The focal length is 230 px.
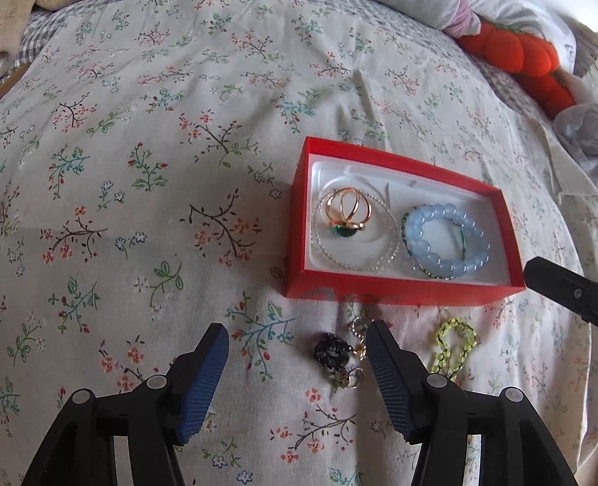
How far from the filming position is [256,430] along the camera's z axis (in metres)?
0.145

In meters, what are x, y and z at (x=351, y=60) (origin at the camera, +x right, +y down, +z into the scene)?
(0.076, -0.280, 0.326)

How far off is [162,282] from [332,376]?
0.130m

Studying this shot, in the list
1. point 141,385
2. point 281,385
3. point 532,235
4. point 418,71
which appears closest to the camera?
point 141,385

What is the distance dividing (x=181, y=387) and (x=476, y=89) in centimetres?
56.6

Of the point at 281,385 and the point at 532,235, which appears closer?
the point at 281,385

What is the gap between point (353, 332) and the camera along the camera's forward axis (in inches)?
7.39

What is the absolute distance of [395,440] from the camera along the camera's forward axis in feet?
0.500

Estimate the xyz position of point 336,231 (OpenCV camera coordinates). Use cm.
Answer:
(2.2, -1.2, 16.6)

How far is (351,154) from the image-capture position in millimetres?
180

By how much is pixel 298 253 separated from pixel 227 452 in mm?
132

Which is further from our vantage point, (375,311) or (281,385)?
(375,311)

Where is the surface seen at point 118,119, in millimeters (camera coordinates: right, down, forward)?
(-171, -125, 196)

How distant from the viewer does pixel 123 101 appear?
0.672 feet

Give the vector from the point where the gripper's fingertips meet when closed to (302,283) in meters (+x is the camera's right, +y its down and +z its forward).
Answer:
(0.001, -0.018, 0.020)

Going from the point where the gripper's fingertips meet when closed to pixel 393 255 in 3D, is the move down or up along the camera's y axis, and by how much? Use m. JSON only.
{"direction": "up", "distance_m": 0.032}

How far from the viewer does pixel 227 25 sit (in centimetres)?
28.9

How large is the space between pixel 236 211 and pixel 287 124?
10.2cm

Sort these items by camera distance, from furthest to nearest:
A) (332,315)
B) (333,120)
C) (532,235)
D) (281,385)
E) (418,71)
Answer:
(418,71)
(532,235)
(333,120)
(332,315)
(281,385)

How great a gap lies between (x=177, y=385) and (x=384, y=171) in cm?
18.3

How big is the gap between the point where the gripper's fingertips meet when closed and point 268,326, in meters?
0.050

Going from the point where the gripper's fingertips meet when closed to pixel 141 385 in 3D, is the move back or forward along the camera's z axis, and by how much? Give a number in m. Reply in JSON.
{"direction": "back", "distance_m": 0.062}

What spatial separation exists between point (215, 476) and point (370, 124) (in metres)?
0.330

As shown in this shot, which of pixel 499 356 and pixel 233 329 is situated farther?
pixel 499 356

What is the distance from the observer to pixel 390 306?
19.7 cm

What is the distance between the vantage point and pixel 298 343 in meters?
0.176

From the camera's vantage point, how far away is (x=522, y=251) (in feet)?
0.856
